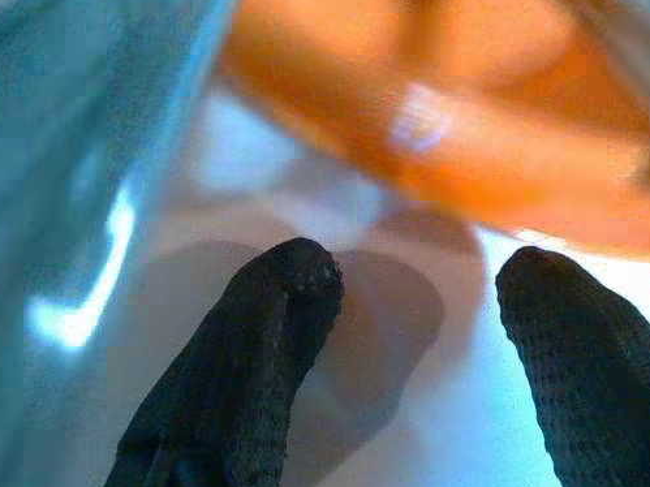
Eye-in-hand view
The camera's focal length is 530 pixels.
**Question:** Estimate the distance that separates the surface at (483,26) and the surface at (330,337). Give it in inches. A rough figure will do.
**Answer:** They're about 3 inches apart.

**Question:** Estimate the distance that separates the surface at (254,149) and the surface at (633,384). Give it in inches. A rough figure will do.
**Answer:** They're about 3 inches apart.

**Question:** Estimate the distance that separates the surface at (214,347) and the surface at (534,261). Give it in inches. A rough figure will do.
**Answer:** They're about 2 inches apart.

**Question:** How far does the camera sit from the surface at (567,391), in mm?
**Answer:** Close to 73 millimetres.

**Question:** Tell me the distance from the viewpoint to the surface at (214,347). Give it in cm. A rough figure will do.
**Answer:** Somewhere near 7 centimetres.

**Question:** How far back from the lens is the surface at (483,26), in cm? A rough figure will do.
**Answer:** Close to 12 centimetres.

